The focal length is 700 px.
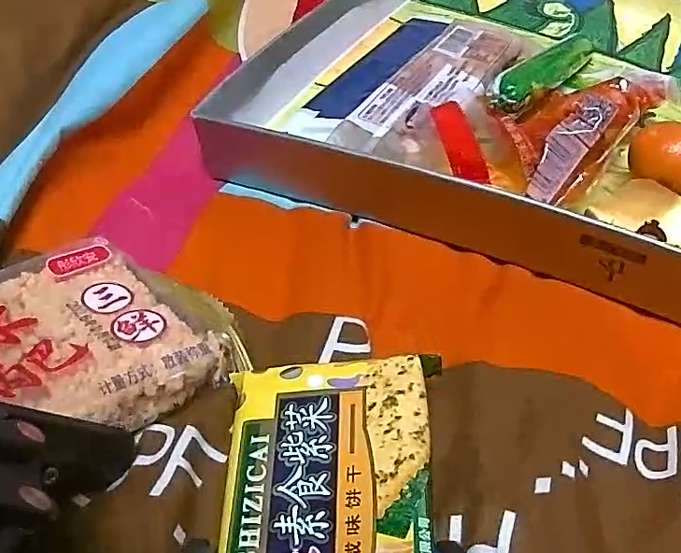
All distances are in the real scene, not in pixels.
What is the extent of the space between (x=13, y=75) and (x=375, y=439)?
27.7 cm

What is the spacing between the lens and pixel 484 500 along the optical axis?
0.172 metres

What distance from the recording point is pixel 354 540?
13.7 centimetres

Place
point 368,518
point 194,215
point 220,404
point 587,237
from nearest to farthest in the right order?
1. point 368,518
2. point 220,404
3. point 587,237
4. point 194,215

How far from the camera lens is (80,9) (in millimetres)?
364

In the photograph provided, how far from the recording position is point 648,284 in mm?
228

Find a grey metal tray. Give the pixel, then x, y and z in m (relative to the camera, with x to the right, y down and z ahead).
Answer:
(641, 268), at (0.103, -0.005, 0.226)

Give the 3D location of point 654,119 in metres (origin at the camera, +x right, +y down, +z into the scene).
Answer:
(0.139, -0.074, 0.286)

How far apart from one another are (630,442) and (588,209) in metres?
0.105

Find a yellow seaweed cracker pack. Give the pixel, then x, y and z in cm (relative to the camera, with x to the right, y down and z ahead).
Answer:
[330,548], at (-0.2, 5.6, 13.6)

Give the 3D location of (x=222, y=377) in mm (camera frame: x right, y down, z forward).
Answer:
(-34, 29, 197)

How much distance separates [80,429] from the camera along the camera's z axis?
0.502 ft

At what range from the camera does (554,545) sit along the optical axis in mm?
161

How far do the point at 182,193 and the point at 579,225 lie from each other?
0.555 ft

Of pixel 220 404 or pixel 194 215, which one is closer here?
pixel 220 404

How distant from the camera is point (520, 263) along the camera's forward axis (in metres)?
0.257

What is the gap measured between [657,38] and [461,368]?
0.963 ft

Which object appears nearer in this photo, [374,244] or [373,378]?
[373,378]

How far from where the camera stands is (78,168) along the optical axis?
302 mm
